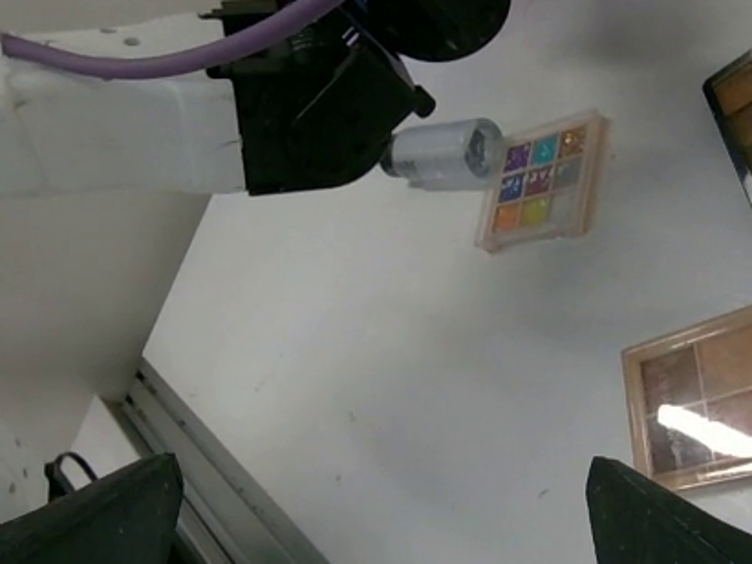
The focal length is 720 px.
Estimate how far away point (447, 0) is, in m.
0.270
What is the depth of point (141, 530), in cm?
13.2
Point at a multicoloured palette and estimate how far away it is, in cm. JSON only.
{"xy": [544, 193], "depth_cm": 39.8}
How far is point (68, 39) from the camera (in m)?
0.278
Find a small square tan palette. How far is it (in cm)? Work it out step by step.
Location: (710, 394)
Opposite edges: (694, 325), (728, 481)
Span in the image = sqrt((728 - 694)^2 + (481 - 325)^2) = 160 px
Actual span ≈ 6.8 cm
Distance = focal length * actual span / span in the image = 720 * 6.8 / 160 = 30.6 cm
